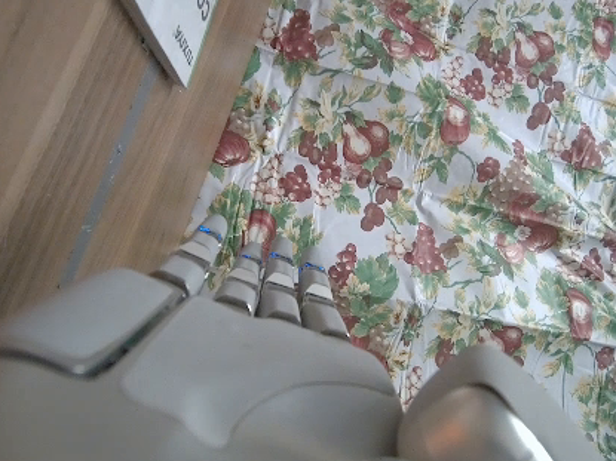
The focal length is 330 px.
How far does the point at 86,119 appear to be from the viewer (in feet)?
0.75

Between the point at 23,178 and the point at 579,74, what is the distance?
34.29 inches

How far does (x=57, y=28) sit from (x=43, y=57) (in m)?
0.02

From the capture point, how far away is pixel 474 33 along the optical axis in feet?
2.04

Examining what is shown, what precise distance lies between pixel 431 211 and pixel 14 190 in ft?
1.76

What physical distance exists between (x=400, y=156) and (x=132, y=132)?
1.400 ft

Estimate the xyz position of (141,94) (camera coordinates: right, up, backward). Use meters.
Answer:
(-0.134, 0.102, -0.282)

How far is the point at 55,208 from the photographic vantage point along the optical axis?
8.96 inches

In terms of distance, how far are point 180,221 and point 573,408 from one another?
0.72m

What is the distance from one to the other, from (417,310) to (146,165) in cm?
43.1

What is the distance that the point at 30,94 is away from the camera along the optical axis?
0.593ft

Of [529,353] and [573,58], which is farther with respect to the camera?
[573,58]

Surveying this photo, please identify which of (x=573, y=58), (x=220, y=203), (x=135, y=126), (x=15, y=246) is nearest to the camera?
(x=15, y=246)

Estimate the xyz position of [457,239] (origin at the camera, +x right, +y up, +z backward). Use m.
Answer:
(0.271, -0.015, -0.568)

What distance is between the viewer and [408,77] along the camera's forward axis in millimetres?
592

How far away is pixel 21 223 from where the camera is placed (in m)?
0.20

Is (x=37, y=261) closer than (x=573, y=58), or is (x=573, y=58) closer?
(x=37, y=261)

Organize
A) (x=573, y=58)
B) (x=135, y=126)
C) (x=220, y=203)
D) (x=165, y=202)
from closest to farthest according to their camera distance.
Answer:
(x=135, y=126)
(x=165, y=202)
(x=220, y=203)
(x=573, y=58)

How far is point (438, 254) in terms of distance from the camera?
55.9 cm

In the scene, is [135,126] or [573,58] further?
[573,58]

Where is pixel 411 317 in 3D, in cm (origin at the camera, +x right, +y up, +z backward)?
(17.3, -13.4, -52.7)

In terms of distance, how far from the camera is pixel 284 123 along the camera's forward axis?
1.860 feet

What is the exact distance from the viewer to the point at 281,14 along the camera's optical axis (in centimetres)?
58.0
